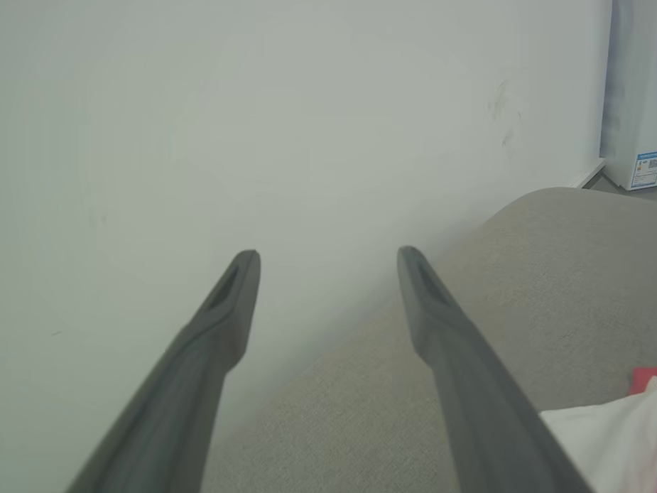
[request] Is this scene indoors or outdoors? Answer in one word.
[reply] Indoors
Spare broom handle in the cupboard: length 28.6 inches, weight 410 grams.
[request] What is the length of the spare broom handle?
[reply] The spare broom handle is 28.6 inches long.
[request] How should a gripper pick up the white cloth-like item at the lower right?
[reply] Pinch a loose fold of it gently and lift slowly so that it doesn't snag.
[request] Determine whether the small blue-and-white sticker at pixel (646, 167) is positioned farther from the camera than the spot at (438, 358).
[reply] yes
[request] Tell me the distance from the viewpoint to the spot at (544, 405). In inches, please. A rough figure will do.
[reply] ~12 in
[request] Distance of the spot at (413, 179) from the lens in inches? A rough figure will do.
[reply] ~24 in
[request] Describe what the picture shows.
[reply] Two grey gripper fingers point towards a pale wall and a grey-brown, fabric-like surface, with something white and a bit of red at the lower right and a white object bearing a blue-and-white label at the upper right.
